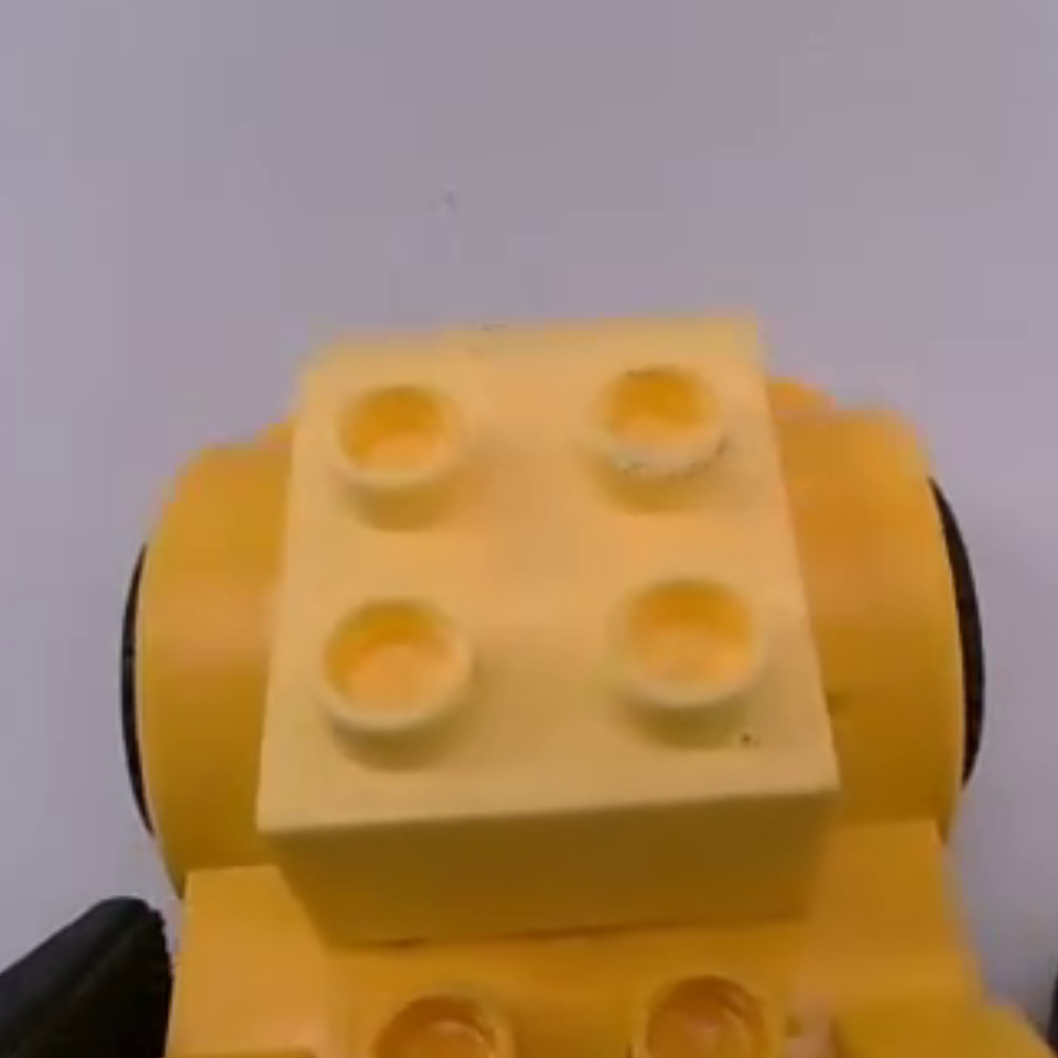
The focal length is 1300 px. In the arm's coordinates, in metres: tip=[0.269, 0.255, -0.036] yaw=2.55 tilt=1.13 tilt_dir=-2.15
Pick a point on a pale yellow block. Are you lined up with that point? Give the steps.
Pale yellow block: at (550, 795)
Where the gripper would land if lowered straight down: (612, 966)
Offset right in the image ≈ -0.003 m
Offset up in the image ≈ -0.001 m
Image right, in the arm's axes = (cos(yaw), sin(yaw)) = (cos(2.55), sin(2.55)) = (-0.830, 0.558)
Image up, in the arm's axes = (-sin(yaw), cos(yaw)) = (-0.558, -0.830)
Move = offset right × image right + offset up × image up = -0.003 × (-0.830, 0.558) + (-0.001) × (-0.558, -0.830) = (0.003, -0.001) m
Target = tip + move = (0.269, 0.255) + (0.003, -0.001) = (0.272, 0.254) m
Distance to move = √(0.003² + (-0.001)²) = 0.003 m
Lined up (within 0.02 m)? 0.003 < 0.02, so yes
